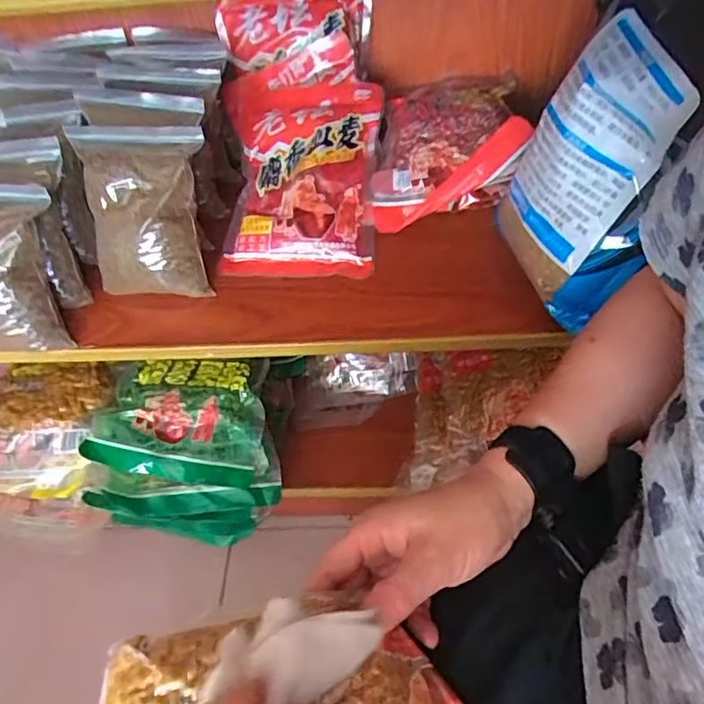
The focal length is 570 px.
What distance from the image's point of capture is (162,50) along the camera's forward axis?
26.05 inches

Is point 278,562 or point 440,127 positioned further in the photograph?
point 278,562

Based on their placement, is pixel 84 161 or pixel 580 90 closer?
pixel 580 90

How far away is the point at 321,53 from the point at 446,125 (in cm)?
17.9

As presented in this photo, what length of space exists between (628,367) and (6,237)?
0.527 meters

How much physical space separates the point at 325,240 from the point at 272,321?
4.49 inches

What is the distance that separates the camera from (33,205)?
1.714ft

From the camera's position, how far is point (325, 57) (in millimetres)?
673

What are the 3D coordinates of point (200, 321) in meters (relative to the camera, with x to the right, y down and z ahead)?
(-0.156, -0.031, 0.582)

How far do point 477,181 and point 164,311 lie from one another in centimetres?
35.9

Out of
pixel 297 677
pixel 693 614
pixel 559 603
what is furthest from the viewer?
pixel 559 603

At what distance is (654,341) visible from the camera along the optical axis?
0.383 m

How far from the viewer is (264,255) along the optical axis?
24.86 inches

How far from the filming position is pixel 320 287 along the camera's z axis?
602mm

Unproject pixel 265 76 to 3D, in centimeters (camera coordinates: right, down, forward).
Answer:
(-10.5, -33.4, 68.9)

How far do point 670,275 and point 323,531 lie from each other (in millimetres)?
648

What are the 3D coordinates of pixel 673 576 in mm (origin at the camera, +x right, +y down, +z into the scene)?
(136, 95, 240)

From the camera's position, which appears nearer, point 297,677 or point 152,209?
point 297,677

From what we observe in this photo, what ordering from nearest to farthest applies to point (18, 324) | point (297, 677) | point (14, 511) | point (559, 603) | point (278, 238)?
point (297, 677), point (559, 603), point (18, 324), point (278, 238), point (14, 511)

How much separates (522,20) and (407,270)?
1.193ft

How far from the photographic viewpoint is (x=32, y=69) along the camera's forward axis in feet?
2.246

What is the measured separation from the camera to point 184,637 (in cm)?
30.1

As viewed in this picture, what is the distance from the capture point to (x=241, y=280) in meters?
0.615
